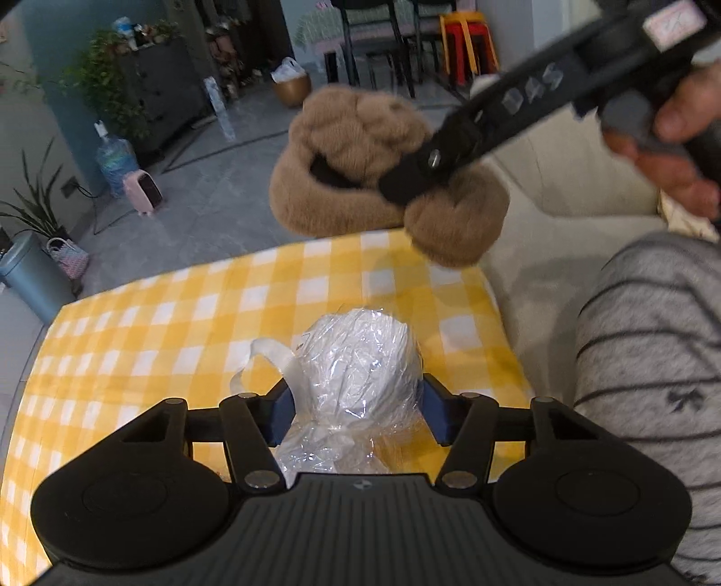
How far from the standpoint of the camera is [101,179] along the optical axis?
1.77 metres

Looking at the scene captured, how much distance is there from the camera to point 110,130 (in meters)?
1.73

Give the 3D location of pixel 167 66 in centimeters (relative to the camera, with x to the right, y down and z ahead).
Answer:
(-178.9, -215.6, 213.7)

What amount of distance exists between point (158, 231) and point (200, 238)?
1.293 ft

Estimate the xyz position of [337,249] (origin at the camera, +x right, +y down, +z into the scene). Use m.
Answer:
(-0.021, -0.044, 0.283)

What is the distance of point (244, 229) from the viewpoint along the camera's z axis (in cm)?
116.4

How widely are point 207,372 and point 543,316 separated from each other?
0.31 meters

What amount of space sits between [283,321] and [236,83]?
4.20m

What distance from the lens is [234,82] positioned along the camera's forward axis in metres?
3.13

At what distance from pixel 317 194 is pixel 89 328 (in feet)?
1.10

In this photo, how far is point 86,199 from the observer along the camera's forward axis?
1630 mm

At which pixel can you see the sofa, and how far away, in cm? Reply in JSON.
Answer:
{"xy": [563, 189], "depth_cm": 40.5}

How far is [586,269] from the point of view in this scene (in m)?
0.33

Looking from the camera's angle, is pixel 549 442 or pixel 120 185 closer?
pixel 549 442

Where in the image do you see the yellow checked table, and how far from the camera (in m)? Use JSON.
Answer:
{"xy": [158, 324], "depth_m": 0.272}

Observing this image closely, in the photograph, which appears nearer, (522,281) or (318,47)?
(522,281)

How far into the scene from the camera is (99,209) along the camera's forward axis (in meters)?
1.76

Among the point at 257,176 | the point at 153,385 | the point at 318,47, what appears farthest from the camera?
the point at 318,47

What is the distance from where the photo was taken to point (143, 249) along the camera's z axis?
1305 mm
